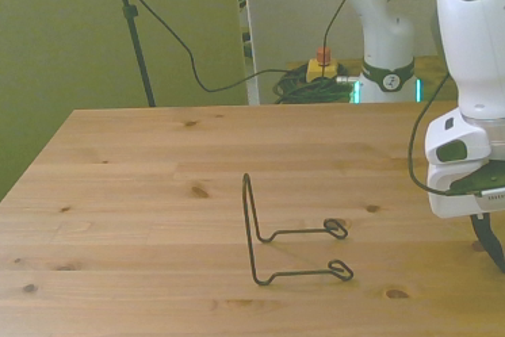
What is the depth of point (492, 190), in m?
0.56
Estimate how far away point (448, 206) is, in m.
0.58
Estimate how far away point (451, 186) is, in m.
0.57
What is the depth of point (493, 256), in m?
0.61
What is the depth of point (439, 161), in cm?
54.3
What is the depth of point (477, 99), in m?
0.50
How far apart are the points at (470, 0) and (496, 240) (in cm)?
28.3
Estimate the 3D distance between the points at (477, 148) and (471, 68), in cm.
8.5
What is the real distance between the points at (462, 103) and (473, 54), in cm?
6.3
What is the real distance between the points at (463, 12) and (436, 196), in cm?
20.9
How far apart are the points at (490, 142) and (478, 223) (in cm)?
12.6
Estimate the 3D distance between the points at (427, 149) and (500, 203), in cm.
10.3
